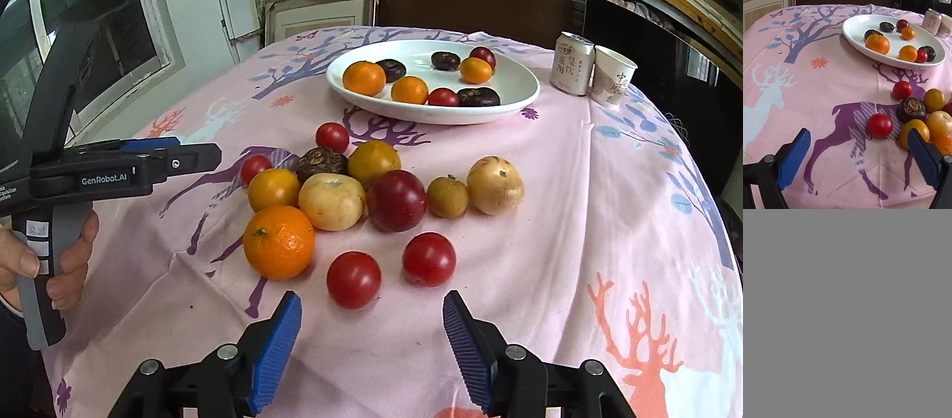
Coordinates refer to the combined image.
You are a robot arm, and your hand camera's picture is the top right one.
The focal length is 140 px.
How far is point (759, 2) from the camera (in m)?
0.752
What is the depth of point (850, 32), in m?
0.303
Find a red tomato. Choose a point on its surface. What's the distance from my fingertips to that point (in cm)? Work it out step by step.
Where the fingertips would meet: at (858, 130), depth ≈ 13.1 cm
Red tomato: at (880, 125), depth ≈ 15.6 cm
Ahead = object depth - fingertip depth = 15.6 - 13.1 = 2.5 cm
Right of the fingertips ≈ 2.5 cm
Down from the fingertips ≈ 0.2 cm
Total distance = √(ahead² + right² + down²) = √(2.5² + 2.5² + 0.2²) = 3.5 cm
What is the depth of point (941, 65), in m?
0.297
